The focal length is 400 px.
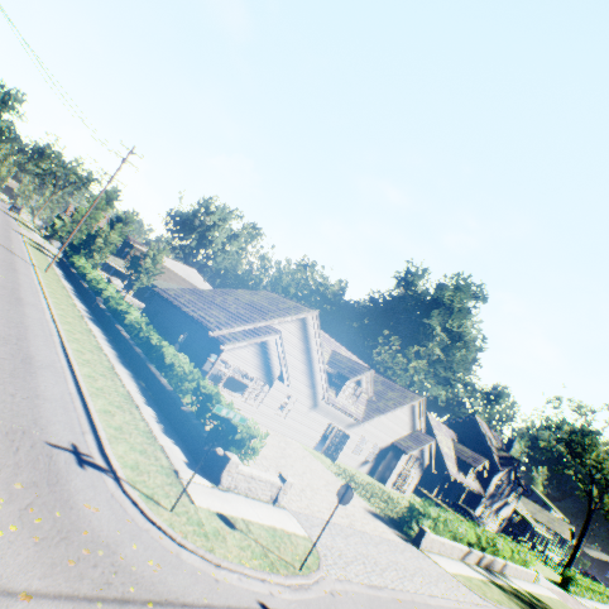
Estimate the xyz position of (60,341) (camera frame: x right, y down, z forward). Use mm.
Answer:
(-9802, 1515, 15514)

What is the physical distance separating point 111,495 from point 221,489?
4.08 meters

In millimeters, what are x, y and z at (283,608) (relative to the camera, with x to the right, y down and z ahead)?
(-431, 6023, 7881)

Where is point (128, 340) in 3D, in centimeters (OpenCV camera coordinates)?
(-907, 188, 2012)

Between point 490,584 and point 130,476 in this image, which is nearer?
point 130,476

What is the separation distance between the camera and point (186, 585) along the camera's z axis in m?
6.66

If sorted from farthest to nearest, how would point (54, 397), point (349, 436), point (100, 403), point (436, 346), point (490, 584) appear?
point (436, 346) > point (349, 436) > point (490, 584) > point (100, 403) > point (54, 397)

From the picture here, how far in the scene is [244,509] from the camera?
10.9 metres

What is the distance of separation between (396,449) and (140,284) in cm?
3217

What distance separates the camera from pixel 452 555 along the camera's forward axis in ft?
72.4

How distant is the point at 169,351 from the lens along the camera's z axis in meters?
18.2

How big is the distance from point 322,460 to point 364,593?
15.9m

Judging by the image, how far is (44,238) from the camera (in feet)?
218

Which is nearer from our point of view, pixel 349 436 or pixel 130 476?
pixel 130 476

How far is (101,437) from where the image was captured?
379 inches

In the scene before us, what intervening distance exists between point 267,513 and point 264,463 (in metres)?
5.55

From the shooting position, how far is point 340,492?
33.0 ft

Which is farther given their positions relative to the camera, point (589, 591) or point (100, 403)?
point (589, 591)

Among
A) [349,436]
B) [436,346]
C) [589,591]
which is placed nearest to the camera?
[349,436]

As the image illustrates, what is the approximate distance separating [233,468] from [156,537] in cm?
418

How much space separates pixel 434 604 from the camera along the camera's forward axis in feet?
44.1

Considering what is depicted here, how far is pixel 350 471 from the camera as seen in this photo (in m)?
29.1

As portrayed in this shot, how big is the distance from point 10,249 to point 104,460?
29735 millimetres
